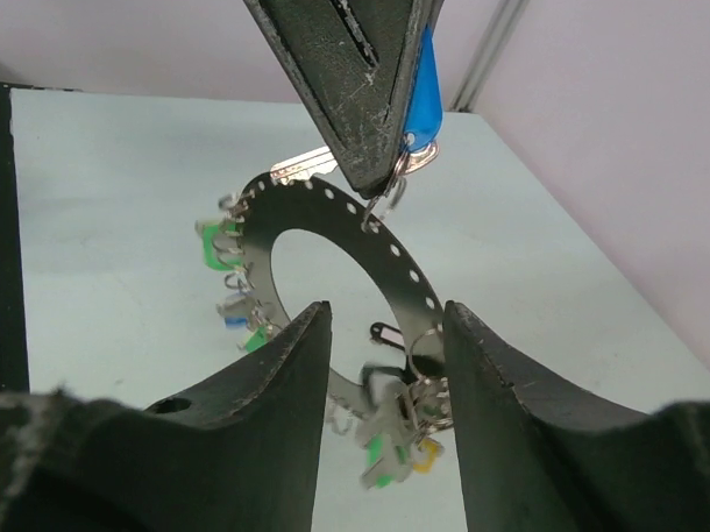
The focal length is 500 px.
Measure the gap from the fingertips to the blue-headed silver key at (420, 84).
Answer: About 7cm
